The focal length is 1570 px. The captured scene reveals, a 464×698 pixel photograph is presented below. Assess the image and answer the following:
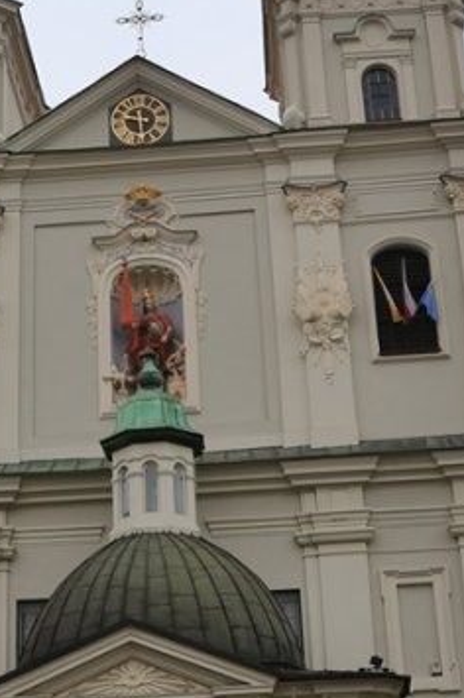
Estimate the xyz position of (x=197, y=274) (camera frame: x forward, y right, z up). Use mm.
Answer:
(29359, -643, 1395)

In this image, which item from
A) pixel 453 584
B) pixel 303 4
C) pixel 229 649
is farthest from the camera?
pixel 303 4

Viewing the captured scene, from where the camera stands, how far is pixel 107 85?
30851 millimetres

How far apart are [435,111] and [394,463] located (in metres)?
7.57

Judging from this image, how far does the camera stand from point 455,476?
27.0 m

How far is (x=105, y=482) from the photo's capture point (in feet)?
89.4

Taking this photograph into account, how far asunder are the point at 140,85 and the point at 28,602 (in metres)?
10.5

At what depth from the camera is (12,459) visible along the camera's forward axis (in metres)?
27.8

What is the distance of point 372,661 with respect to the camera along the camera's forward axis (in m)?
23.9

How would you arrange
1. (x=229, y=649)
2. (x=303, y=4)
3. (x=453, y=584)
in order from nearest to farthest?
(x=229, y=649) → (x=453, y=584) → (x=303, y=4)

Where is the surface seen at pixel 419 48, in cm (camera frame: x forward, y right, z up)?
(3147, 375, 601)

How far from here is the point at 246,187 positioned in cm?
3006

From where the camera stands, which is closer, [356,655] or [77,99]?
[356,655]

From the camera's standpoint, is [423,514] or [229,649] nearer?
[229,649]

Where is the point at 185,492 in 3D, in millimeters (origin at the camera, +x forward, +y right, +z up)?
(25939, -763, -2367)

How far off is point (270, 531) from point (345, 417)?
7.91 ft

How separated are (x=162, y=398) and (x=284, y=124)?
6851mm

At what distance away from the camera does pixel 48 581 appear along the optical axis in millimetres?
26925

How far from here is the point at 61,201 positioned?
1186 inches

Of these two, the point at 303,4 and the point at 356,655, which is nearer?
the point at 356,655

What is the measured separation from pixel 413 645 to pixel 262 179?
9.37 metres

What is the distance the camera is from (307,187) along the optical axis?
29589mm

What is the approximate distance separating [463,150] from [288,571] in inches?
350
